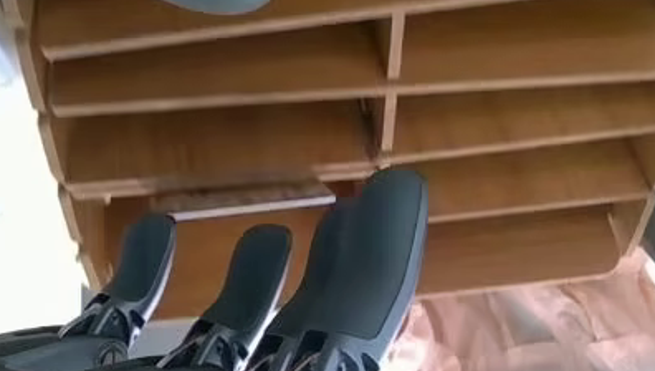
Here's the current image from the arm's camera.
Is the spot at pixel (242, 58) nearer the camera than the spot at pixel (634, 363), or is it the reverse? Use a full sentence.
In the comparison between the spot at pixel (242, 58) and the spot at pixel (634, 363), the closer to the camera is the spot at pixel (242, 58).
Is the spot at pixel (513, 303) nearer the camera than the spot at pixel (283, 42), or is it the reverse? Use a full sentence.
In the comparison between the spot at pixel (513, 303) and the spot at pixel (283, 42), the closer to the camera is the spot at pixel (283, 42).
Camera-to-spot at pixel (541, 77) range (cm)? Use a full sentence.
The spot at pixel (541, 77) sits 22.0 centimetres from the camera.
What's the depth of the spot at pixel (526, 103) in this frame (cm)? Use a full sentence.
The spot at pixel (526, 103) is at a depth of 24.0 centimetres.
